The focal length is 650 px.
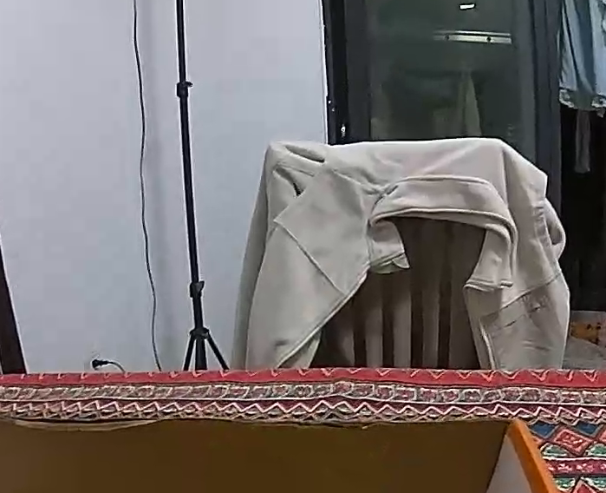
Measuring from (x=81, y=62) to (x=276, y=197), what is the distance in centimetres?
74.1

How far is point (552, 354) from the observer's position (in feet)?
3.445

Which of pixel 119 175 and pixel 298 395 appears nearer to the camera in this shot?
pixel 298 395

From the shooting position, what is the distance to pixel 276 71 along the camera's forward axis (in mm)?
1794

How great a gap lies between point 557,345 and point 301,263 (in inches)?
18.20

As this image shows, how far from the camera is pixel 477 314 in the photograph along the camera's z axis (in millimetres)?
1056

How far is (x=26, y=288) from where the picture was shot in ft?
4.094

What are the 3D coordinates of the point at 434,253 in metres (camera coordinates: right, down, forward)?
(0.224, 0.008, 1.093)

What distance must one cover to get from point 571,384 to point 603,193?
2.724 metres

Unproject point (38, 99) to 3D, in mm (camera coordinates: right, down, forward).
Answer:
(-570, -350, 1321)

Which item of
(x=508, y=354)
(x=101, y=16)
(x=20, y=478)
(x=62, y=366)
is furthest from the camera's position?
(x=101, y=16)

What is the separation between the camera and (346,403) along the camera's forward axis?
1.625ft

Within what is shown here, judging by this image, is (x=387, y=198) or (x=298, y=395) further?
(x=387, y=198)

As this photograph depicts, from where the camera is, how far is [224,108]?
1.772m

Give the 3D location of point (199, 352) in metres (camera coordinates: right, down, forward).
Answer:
(-0.295, 0.299, 1.813)

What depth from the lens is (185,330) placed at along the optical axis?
181.8 centimetres

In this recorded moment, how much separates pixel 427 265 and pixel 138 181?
0.962m

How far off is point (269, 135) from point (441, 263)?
854mm

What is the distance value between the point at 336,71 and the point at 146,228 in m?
0.704

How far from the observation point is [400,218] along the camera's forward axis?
3.594 feet

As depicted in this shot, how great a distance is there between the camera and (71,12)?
146.6 cm

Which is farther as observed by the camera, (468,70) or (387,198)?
(468,70)

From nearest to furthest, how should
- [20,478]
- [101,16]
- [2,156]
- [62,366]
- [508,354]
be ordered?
[20,478] < [508,354] < [2,156] < [62,366] < [101,16]
